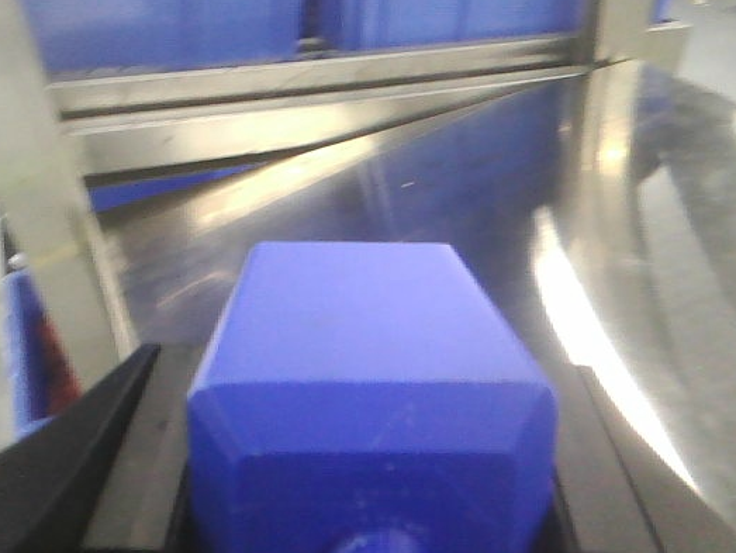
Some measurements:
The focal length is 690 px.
Prompt: Tell me the distance from the viewpoint to the surface at (266,403).
Response: Looks like 78 millimetres.

Prompt: When you look at this picture and think about how far things are from the camera, which would you say is nearer, the surface at (10,286) or the surface at (161,18)?
Response: The surface at (161,18), it seems.

Prompt: Say how far the surface at (263,351) is from the surface at (505,58).
Response: Looks like 743 millimetres.

